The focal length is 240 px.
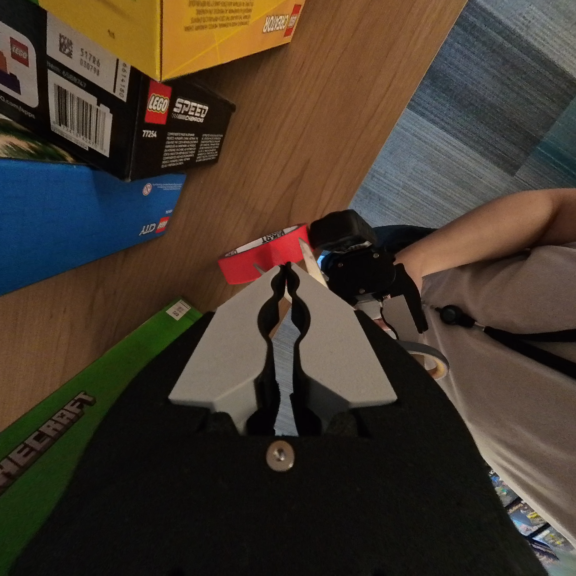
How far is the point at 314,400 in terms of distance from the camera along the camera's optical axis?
0.232 feet

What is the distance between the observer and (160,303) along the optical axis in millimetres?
317

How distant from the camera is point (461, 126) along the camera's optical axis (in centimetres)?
123.8

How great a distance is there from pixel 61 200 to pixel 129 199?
6.0 centimetres

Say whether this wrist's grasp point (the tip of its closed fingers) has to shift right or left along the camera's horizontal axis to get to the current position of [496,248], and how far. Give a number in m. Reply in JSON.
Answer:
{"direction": "right", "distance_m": 0.286}

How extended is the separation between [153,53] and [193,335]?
0.116m

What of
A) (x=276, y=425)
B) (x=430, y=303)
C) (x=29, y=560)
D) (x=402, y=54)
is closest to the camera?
(x=29, y=560)

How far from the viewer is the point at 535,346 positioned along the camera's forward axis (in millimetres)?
272

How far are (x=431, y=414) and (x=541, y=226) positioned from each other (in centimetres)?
40.1

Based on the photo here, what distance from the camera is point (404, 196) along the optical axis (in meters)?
1.358

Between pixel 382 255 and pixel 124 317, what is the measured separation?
33.8cm

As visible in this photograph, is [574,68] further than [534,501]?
Yes

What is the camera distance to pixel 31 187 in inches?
4.65

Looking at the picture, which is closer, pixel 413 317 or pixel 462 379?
pixel 413 317

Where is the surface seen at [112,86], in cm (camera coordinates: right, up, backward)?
(-8.5, 9.8, -11.7)

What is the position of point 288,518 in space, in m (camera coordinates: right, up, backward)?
(0.000, -0.040, -0.042)

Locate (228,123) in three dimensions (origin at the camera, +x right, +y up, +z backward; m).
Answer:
(-0.061, 0.168, -0.247)

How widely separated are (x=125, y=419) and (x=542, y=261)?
1.409ft

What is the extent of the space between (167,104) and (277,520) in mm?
190

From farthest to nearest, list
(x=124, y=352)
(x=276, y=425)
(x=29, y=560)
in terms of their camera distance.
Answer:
1. (x=276, y=425)
2. (x=124, y=352)
3. (x=29, y=560)

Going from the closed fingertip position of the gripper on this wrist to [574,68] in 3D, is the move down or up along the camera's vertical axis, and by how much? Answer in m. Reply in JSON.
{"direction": "up", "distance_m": 1.027}

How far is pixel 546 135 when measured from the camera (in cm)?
124.4

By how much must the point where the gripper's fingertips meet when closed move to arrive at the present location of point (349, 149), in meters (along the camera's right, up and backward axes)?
(0.065, 0.130, -0.099)

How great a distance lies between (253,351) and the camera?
0.079 metres

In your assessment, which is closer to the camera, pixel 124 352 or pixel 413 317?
pixel 124 352

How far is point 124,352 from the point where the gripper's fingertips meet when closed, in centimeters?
16.0

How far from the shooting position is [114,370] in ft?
0.613
